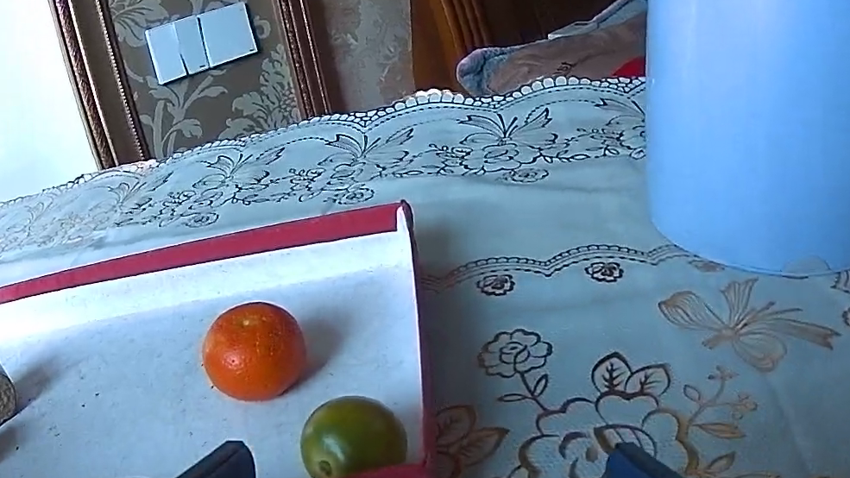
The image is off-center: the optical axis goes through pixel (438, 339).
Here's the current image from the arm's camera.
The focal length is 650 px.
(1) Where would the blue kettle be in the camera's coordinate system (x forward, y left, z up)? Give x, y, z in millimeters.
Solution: (248, -159, 89)
